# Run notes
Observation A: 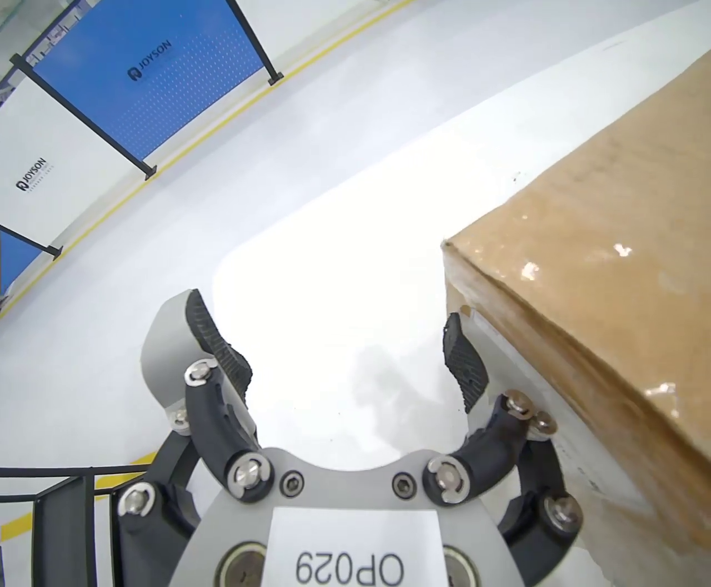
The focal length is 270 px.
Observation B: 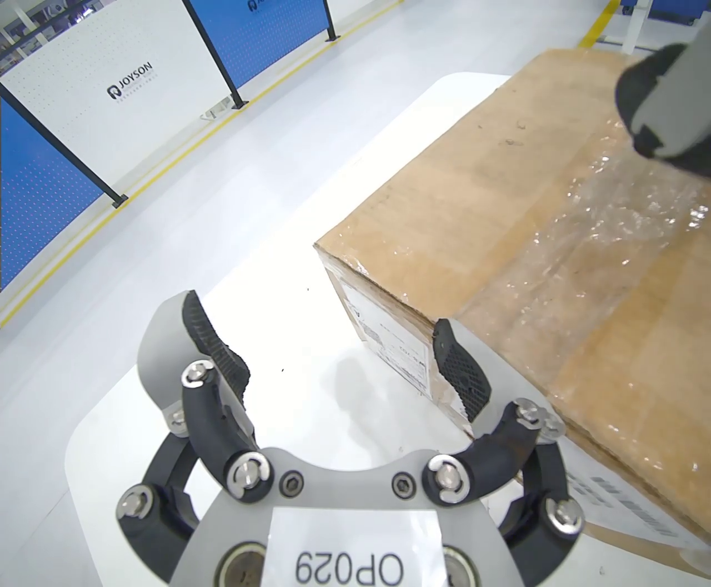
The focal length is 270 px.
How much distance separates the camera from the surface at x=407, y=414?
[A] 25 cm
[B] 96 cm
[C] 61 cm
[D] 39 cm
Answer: A
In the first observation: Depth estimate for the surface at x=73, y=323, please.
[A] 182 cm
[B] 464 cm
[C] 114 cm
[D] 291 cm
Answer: A
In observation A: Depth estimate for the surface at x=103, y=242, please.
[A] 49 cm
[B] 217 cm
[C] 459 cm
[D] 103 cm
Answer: B
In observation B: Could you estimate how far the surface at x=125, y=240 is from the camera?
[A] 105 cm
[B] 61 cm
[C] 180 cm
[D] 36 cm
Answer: C
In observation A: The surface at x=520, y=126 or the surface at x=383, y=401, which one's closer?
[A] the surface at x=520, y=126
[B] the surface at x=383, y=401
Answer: B
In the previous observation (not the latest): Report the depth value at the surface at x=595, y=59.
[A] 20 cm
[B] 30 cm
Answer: B
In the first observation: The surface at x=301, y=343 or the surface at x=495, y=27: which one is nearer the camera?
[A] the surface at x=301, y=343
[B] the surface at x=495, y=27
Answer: A
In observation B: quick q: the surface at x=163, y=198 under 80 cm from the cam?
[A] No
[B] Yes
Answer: A
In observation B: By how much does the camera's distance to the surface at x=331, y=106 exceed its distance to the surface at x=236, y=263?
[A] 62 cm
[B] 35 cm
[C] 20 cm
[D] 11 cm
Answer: A
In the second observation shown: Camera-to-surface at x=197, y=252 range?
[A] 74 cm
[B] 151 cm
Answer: B
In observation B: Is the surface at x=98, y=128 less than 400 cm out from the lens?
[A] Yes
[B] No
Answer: A
